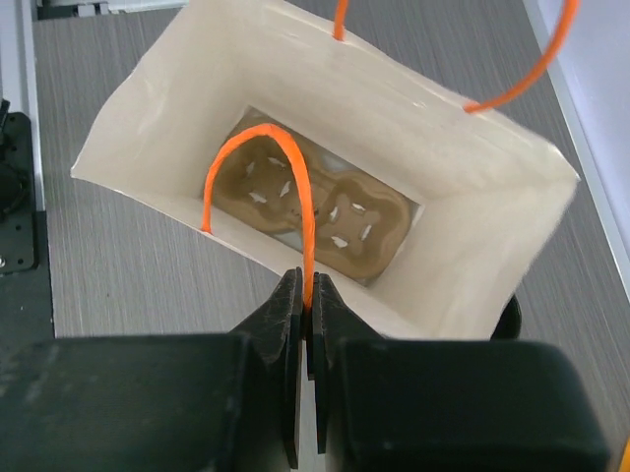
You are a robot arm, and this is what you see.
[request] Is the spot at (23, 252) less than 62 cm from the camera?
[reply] Yes.
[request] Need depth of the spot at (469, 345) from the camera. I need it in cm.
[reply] Approx. 3.5 cm.
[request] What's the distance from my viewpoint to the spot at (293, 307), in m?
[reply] Approx. 0.104 m.
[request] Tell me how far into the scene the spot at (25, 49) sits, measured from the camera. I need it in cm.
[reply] Approx. 50.2 cm.
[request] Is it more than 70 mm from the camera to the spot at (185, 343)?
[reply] No.
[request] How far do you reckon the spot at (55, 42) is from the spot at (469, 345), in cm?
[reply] Approx. 65.3 cm.
